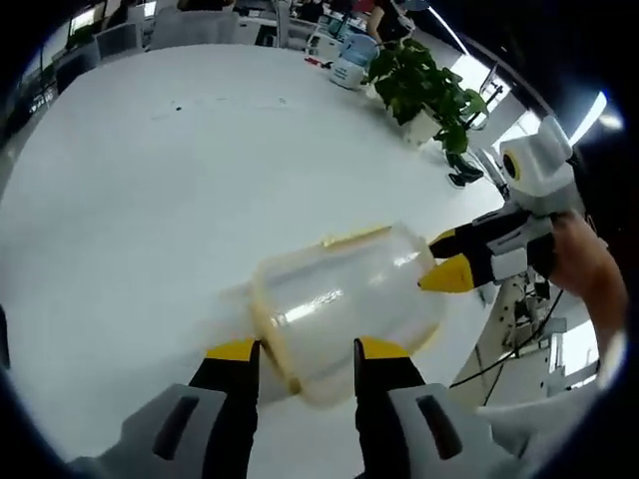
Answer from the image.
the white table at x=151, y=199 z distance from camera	17.9 cm
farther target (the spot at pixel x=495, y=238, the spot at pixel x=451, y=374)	the spot at pixel x=451, y=374
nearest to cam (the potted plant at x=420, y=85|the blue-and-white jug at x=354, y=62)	the potted plant
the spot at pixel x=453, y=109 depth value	38.2 cm
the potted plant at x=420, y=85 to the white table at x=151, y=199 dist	58.9 cm
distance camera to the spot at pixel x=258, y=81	37.7 cm
